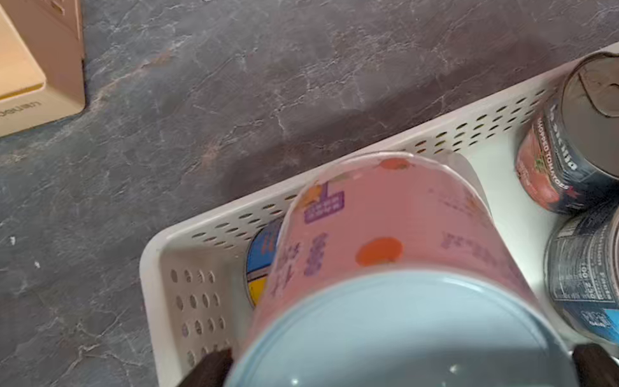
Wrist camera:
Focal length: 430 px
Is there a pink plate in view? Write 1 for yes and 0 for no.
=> 0
distance from camera to the white basket at column 462, row 130? Roughly is fine. Tell me briefly.
=> 27 cm from the camera.
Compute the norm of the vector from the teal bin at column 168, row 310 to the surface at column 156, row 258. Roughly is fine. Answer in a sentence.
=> No teal bin in view, so I can't say.
